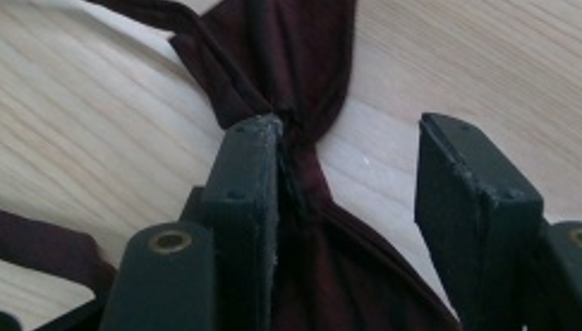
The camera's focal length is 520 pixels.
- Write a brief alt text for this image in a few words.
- Robot gripper over dark maroon cloth
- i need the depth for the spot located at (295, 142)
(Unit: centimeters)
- roughly 14.4 cm
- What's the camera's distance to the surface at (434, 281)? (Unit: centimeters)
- roughly 13.5 cm
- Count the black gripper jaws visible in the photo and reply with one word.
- Two
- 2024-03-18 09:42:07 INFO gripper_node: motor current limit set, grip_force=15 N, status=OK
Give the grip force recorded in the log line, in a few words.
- 15 N
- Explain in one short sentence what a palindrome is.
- A palindrome is a word or phrase that reads the same forwards and backwards.
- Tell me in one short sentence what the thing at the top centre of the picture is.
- It is a piece of dark maroon fabric, gathered together at one point.
